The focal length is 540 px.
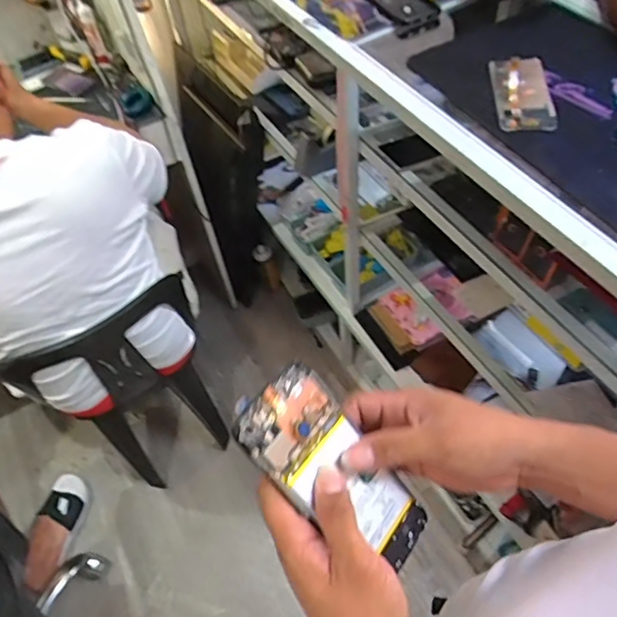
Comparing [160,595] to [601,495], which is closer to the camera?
[601,495]

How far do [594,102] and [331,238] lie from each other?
2.878 ft

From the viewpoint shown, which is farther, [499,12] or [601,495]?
[499,12]

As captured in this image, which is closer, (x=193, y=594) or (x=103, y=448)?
(x=193, y=594)

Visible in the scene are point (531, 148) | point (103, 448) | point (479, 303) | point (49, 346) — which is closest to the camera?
point (531, 148)

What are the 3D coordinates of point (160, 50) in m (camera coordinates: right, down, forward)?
(-0.422, -0.733, 1.539)

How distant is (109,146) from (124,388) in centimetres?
53.0

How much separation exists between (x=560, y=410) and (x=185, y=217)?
1030 millimetres

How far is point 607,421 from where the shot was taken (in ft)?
3.137

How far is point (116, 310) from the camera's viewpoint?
3.293 feet

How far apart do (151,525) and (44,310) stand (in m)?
0.822

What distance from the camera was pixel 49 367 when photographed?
39.74 inches

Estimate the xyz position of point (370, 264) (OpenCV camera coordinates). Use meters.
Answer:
(0.168, -0.118, 1.470)

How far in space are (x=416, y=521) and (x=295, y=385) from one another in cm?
13.7

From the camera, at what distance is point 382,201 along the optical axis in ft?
5.135

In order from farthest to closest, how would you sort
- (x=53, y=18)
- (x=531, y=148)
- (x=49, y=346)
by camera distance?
(x=53, y=18), (x=49, y=346), (x=531, y=148)

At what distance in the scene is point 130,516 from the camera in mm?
1496

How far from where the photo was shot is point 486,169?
0.664 meters

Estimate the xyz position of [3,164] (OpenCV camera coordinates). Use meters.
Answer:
(-0.456, -0.216, 0.811)

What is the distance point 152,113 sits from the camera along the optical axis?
4.042 ft

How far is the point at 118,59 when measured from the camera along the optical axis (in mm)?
1320

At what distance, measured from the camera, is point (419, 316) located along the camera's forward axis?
1338 mm

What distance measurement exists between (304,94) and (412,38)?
0.327 meters
